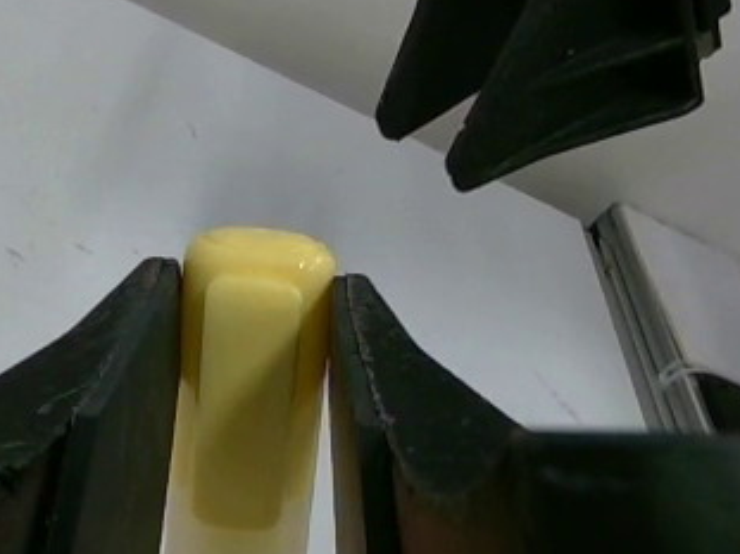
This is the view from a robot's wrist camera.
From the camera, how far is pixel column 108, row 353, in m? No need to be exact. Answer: 0.10 meters.
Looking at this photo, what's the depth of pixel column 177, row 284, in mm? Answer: 139 millimeters.
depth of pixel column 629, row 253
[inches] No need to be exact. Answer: 31 inches.
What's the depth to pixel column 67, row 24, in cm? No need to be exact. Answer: 59 centimeters.
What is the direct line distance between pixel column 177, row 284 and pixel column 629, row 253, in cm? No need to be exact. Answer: 69 centimeters.
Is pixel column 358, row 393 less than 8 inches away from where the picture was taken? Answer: Yes.
